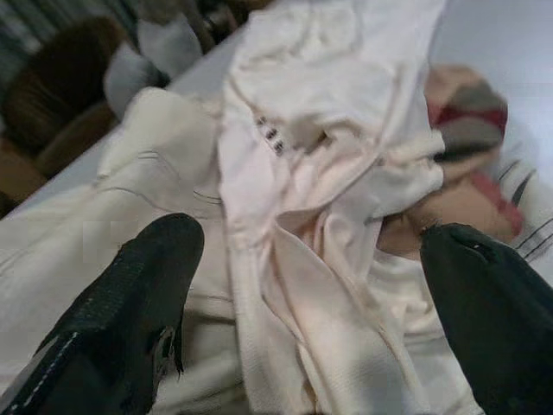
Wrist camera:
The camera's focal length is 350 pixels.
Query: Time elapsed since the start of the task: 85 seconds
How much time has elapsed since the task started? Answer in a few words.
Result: 85 seconds
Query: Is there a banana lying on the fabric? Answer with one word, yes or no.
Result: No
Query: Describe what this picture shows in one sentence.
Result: Two dark gripper fingers are positioned over a rumpled pile of mostly cream-coloured fabric on a pale surface, with a brown chair and grey cushions blurred in the background.
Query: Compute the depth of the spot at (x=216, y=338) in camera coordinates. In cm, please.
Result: 15.9 centimetres.
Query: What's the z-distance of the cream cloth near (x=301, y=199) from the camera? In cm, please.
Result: 18.2 centimetres.
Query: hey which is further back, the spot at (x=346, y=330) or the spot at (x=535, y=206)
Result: The spot at (x=535, y=206).
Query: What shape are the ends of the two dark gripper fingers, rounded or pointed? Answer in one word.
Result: Rounded
